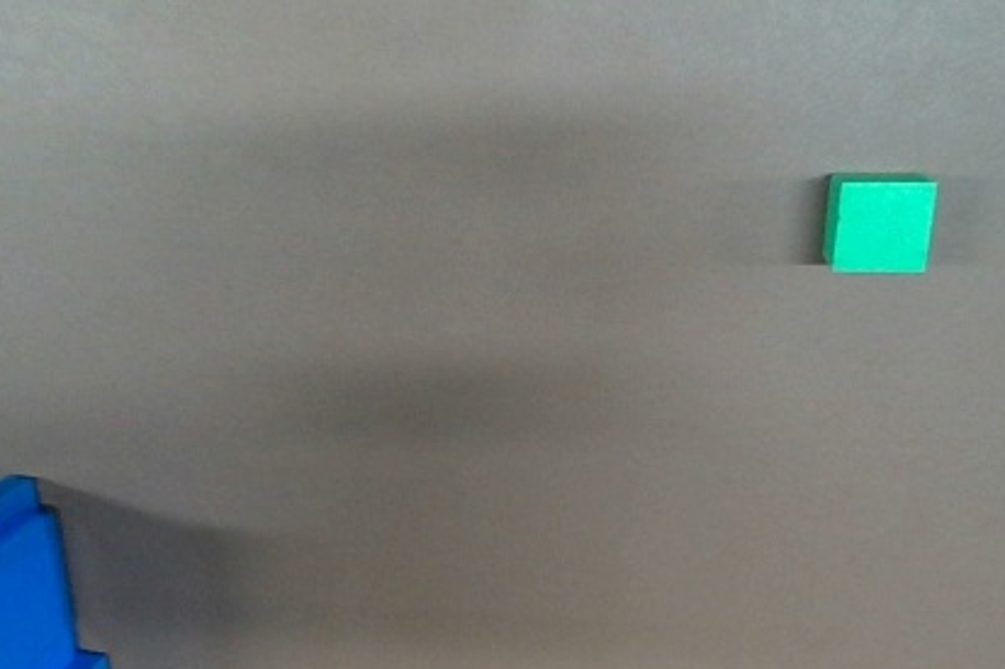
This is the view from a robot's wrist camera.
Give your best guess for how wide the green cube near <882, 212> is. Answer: around 1.5 in
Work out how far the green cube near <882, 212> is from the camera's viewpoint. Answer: around 14.2 in
